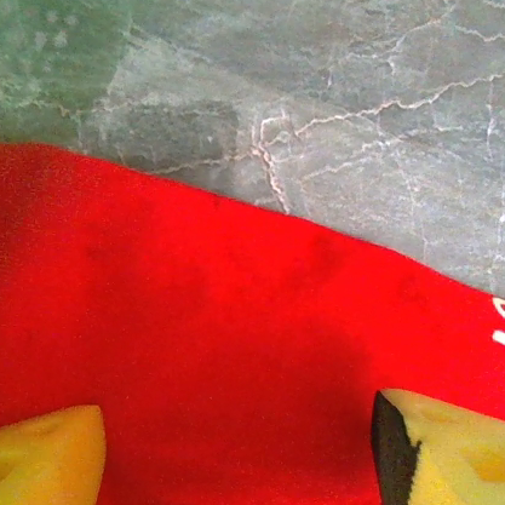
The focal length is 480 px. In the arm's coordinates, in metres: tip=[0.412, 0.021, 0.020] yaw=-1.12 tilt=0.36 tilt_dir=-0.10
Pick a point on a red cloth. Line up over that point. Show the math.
Red cloth: pixel (231, 332)
Going straight down, the gripper lands at: (236, 413)
Error right in the image ~ 0.000 m
Error up in the image ~ 0.017 m
Image right, in the arm's axes = (cos(yaw), sin(yaw)) = (cos(-1.12), sin(-1.12)) = (0.436, -0.900)
Image up, in the arm's axes = (-sin(yaw), cos(yaw)) = (0.900, 0.436)
Move = error right * image right + error up * image up = 0.000 * (0.436, -0.900) + 0.017 * (0.900, 0.436) = (0.015, 0.007) m
Target = tip + move = (0.412, 0.021) + (0.015, 0.007) = (0.427, 0.028) m
Length of the move = sqrt(0.015**2 + 0.007**2) = 0.017 m
Lined up to begin with (within 0.02 m)? 0.017 < 0.02, so yes
